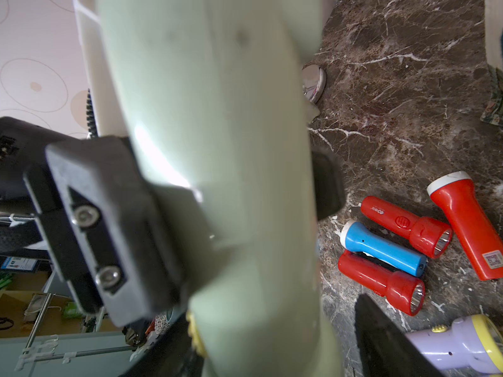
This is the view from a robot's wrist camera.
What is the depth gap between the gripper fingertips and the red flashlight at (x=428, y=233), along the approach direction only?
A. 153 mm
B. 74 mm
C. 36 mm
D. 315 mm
A
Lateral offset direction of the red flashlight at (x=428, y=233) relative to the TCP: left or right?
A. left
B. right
B
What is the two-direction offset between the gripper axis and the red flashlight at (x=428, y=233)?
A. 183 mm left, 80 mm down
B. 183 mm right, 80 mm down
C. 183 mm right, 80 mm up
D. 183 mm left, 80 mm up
B
